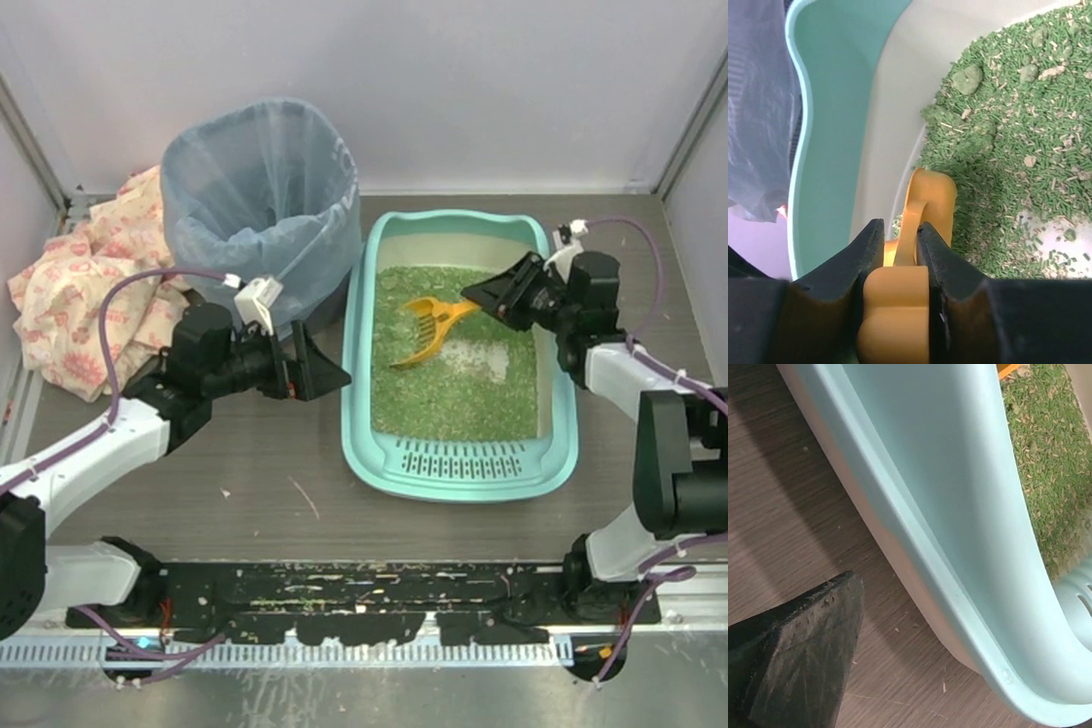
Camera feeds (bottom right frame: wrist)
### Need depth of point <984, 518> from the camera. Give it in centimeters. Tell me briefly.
Measured from the camera, point <984, 518> is 18.2 centimeters away.

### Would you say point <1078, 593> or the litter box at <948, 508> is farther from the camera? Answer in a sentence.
Of point <1078, 593> and the litter box at <948, 508>, the one with the larger depth is point <1078, 593>.

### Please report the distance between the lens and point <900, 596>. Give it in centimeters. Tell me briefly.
Point <900, 596> has a depth from the camera of 29.6 centimeters.

